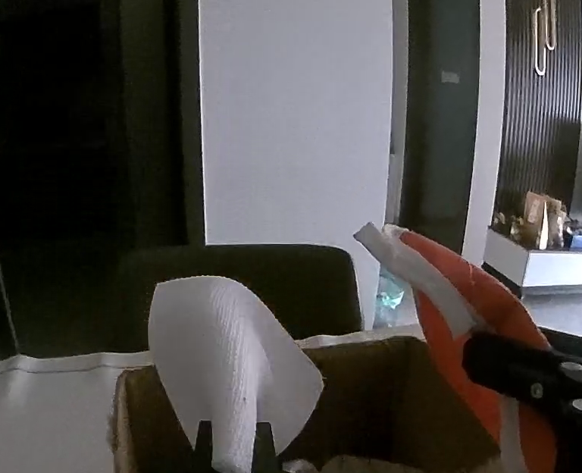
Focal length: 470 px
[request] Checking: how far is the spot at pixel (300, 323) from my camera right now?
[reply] about 67.0 centimeters
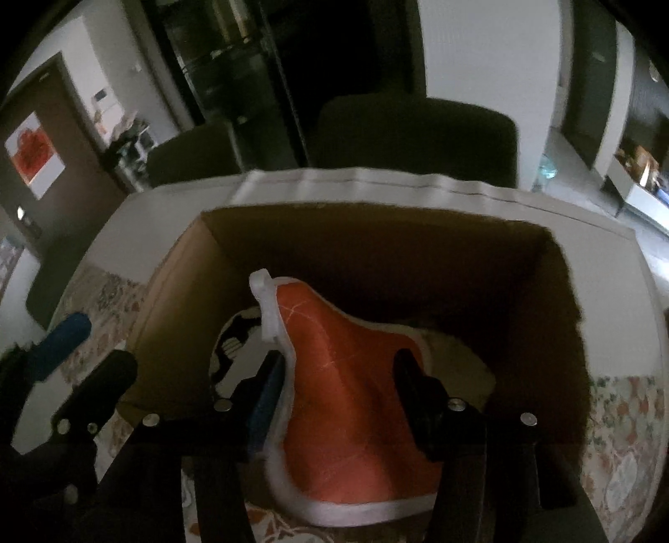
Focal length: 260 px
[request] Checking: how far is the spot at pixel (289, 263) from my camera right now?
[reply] about 18.6 centimeters
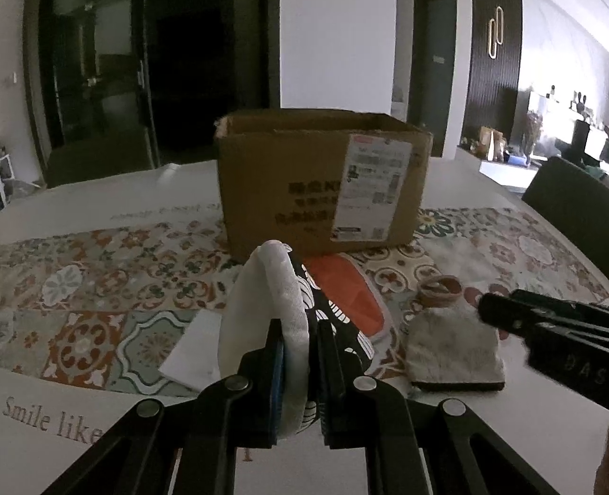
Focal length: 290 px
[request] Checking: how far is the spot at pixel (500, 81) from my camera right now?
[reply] about 198.9 centimeters
